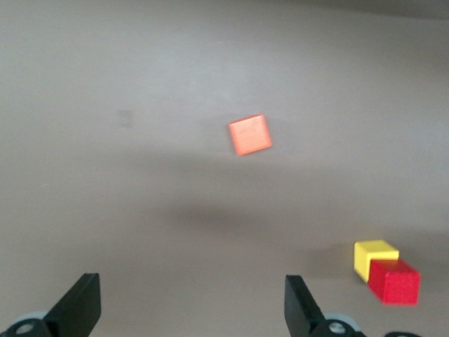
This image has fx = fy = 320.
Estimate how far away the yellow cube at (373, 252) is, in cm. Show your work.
Real size ≈ 6.6 cm
Edge pixels: (354, 267), (387, 243)
Size in pixels = √((387 − 354)² + (267 − 243)²) = 41 px
Distance from the camera = focal length × real size / size in pixels = 320 × 6.6 / 41 = 51.5 cm
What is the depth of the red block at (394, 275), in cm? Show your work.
Real size ≈ 6.3 cm
Edge pixels: (394, 260), (394, 305)
Size in pixels = 305 − 260 = 45 px
Distance from the camera = focal length × real size / size in pixels = 320 × 6.3 / 45 = 44.8 cm
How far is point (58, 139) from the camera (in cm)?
50.3
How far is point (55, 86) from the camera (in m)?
0.49
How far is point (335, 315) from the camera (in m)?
0.55
